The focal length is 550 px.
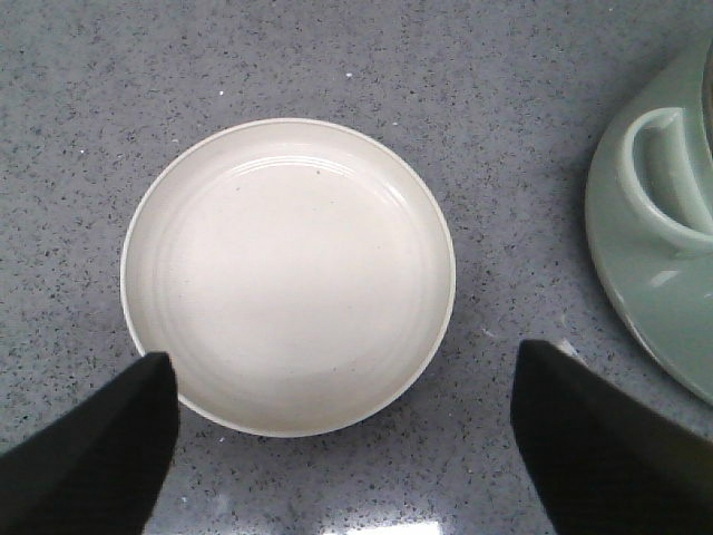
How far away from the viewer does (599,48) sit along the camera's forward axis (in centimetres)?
44.2

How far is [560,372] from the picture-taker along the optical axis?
0.101 meters

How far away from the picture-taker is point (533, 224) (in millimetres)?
385

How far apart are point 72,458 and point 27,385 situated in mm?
289

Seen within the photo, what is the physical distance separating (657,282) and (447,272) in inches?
4.39

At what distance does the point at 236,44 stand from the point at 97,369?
0.251m

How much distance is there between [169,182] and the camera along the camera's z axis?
0.346m

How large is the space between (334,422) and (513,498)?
115 millimetres

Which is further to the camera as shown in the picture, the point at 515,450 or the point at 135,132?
the point at 135,132

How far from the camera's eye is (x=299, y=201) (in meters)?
0.367

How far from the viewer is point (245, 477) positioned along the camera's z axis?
0.312 metres

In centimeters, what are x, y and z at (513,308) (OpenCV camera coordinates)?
(11.0, 4.2, 36.2)

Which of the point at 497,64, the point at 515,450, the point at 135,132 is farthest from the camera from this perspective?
the point at 497,64

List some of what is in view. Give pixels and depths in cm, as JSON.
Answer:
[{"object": "white plate", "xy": [290, 279], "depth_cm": 34.8}]

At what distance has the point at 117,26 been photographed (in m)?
0.417

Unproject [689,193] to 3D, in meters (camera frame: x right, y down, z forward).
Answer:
(0.160, -0.024, 0.259)

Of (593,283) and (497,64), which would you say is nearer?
(593,283)

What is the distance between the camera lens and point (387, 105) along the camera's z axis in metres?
0.410
